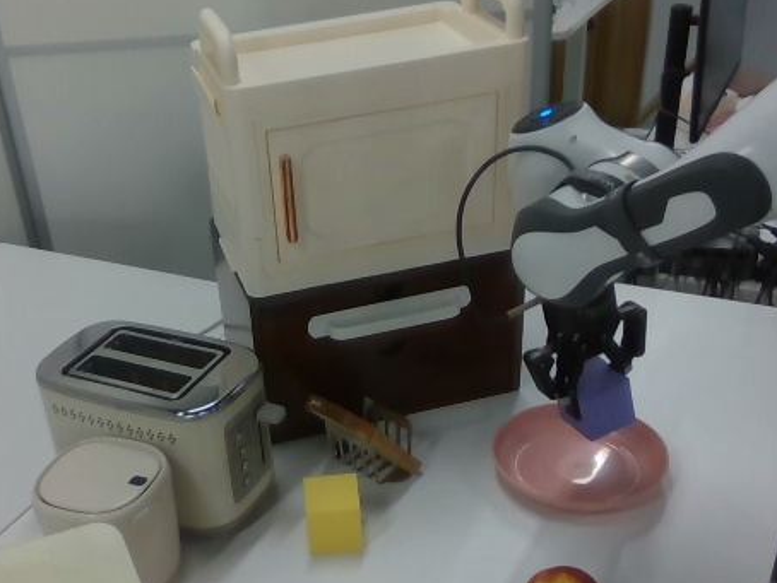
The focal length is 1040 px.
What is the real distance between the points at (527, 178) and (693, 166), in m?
0.240
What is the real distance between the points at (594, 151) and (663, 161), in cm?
6.0
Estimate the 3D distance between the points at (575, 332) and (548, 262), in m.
0.208
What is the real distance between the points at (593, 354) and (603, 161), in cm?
25.8
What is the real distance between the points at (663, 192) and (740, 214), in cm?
5.9
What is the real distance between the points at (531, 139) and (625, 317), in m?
0.264
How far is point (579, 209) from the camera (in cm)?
87.1
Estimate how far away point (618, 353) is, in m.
1.133
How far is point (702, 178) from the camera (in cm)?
76.1
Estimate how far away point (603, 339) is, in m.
1.114
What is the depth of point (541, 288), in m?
0.923
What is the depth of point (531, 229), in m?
0.905
